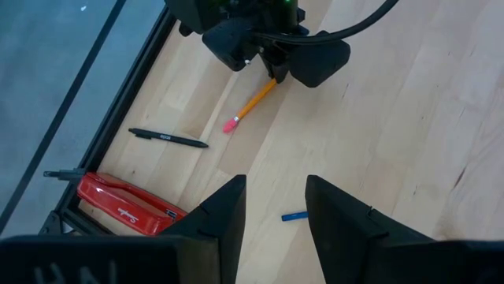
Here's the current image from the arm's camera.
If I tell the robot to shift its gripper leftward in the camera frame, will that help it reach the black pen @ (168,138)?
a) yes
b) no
a

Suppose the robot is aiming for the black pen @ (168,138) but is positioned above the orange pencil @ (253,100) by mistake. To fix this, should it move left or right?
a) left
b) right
a

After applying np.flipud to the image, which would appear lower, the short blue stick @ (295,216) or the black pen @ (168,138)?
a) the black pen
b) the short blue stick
a

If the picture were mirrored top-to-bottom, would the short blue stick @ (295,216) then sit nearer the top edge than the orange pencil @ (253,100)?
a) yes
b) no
a

